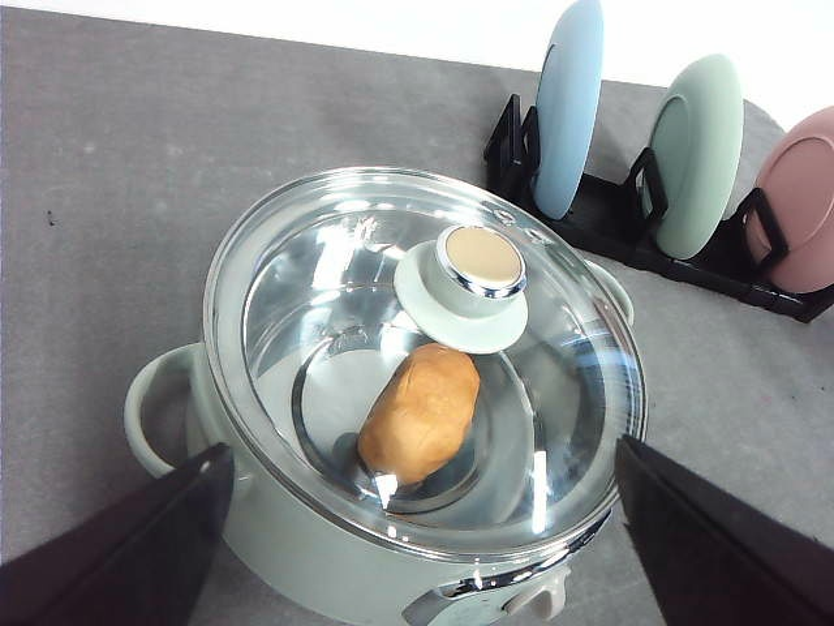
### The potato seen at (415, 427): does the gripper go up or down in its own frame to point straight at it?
down

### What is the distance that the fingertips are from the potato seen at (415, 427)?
roughly 20.1 centimeters

